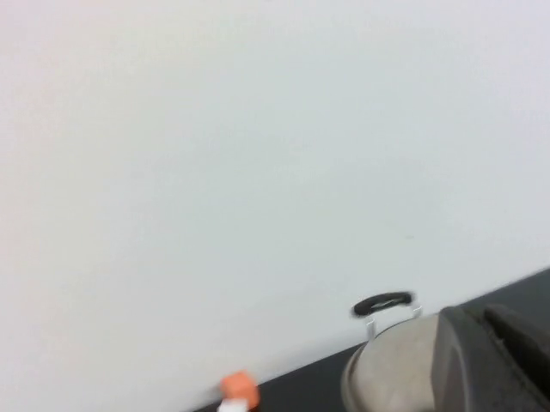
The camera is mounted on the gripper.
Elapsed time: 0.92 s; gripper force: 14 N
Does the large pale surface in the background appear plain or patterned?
Plain

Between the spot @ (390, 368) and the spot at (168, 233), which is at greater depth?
spot at (168, 233)

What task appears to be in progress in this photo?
Unclear; possibly reaching for the handled object

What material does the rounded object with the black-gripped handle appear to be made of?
Metal

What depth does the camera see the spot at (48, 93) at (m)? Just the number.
0.492

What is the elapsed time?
0.92 s

